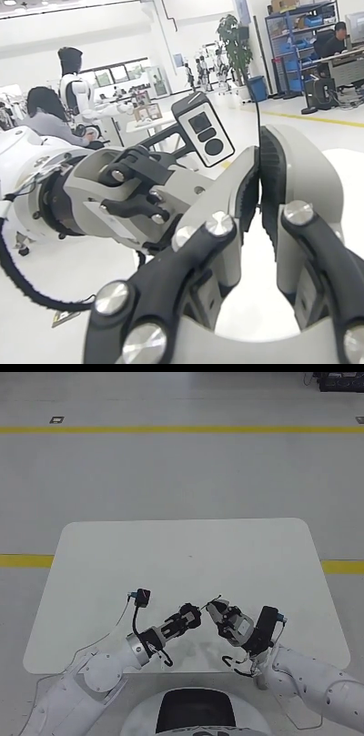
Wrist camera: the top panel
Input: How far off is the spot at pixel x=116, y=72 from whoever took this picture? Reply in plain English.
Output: Along the camera's viewing axis, the spot at pixel x=116, y=72 is 670 cm out.
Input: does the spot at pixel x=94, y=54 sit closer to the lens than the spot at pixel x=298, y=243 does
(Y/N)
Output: N
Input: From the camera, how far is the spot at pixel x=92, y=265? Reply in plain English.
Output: The depth of the spot at pixel x=92, y=265 is 210 cm.
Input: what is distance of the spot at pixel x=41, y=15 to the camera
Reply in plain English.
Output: Relative to the camera, the spot at pixel x=41, y=15 sits at a depth of 647 cm.
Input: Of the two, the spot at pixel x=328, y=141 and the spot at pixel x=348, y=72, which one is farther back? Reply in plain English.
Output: Between the spot at pixel x=328, y=141 and the spot at pixel x=348, y=72, the greater distance from the camera belongs to the spot at pixel x=348, y=72.
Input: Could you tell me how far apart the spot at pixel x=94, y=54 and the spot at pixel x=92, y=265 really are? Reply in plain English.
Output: The straight-line distance between the spot at pixel x=94, y=54 and the spot at pixel x=92, y=265 is 589 cm.
